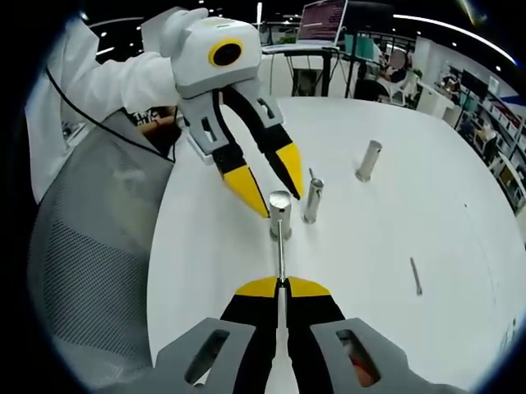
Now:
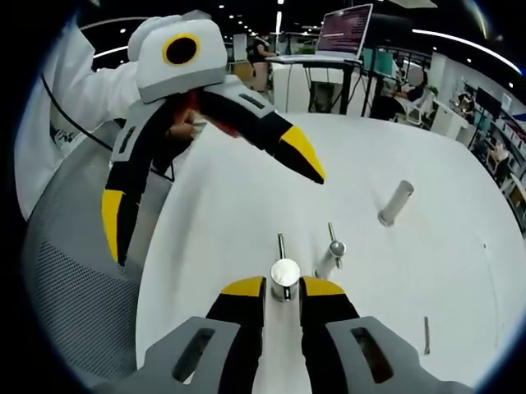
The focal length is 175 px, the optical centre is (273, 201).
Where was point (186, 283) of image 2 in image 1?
[194, 239]
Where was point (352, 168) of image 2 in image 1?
[330, 139]
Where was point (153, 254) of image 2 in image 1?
[161, 221]
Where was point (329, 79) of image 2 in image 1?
[310, 65]
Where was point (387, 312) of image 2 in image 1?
[373, 250]
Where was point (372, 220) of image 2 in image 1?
[350, 177]
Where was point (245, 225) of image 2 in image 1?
hidden
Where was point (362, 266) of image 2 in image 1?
[345, 211]
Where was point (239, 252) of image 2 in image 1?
[239, 207]
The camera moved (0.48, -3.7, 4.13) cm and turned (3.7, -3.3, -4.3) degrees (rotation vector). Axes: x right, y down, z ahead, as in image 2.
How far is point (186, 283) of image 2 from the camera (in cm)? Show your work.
In image 1: (194, 239)
Lens distortion: too large to triangulate
Depth by eye: about 15.7 cm
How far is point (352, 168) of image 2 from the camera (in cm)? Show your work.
In image 1: (330, 139)
Lens distortion: too large to triangulate
Depth by eye: about 27.4 cm
